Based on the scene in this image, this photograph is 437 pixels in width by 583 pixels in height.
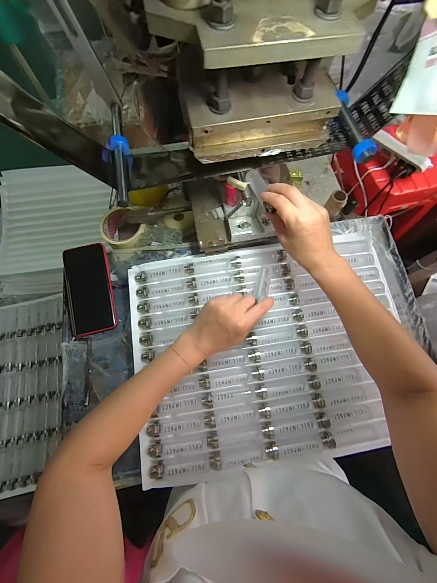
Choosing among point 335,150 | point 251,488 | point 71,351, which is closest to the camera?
point 251,488

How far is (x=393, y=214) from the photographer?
84.9 cm

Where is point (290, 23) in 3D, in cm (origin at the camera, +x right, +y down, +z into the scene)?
(6.0, -22.5, 19.5)

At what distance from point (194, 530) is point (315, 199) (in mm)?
634

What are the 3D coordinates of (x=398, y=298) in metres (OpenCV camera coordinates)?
(0.339, 0.014, 0.437)

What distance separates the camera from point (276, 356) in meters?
0.37

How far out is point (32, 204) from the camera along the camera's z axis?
81.3cm

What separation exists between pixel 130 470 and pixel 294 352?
321 mm

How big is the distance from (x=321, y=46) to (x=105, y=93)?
29.4cm

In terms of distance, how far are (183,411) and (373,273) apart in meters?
0.40

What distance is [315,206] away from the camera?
0.29 meters

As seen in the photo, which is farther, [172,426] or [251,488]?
[172,426]

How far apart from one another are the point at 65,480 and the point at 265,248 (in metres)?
0.40

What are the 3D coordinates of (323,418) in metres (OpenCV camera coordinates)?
(0.158, 0.191, 0.350)

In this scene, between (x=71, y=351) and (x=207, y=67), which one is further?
(x=71, y=351)

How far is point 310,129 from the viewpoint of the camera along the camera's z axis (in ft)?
0.95

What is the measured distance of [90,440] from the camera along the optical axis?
255 mm

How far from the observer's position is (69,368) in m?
0.39

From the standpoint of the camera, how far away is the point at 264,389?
1.173 ft

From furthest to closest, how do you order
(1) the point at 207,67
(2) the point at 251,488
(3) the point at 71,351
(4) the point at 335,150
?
1. (3) the point at 71,351
2. (4) the point at 335,150
3. (2) the point at 251,488
4. (1) the point at 207,67

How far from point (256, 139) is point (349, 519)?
409 millimetres

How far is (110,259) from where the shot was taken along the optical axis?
0.45 m
